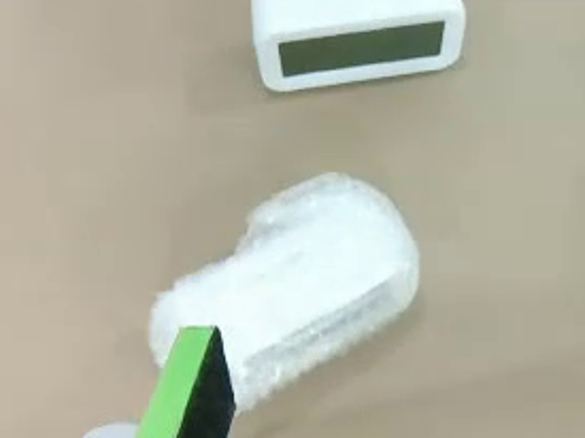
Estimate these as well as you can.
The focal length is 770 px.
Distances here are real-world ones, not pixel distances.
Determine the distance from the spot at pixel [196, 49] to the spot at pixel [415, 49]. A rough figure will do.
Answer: Roughly 0.16 m.
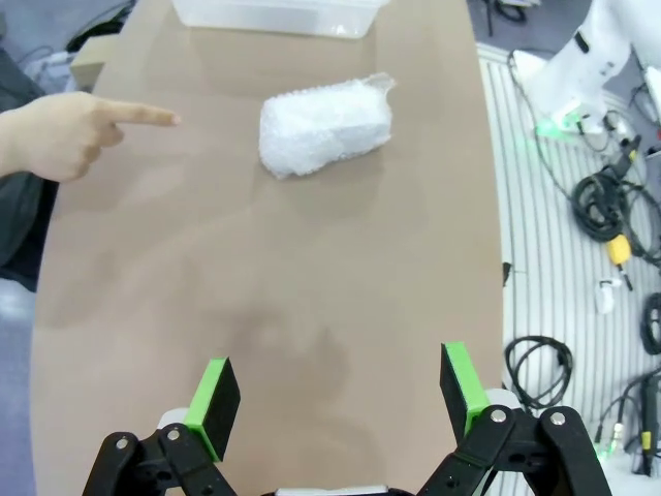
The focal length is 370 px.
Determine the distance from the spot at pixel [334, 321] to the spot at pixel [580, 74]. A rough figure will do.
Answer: Roughly 0.65 m.
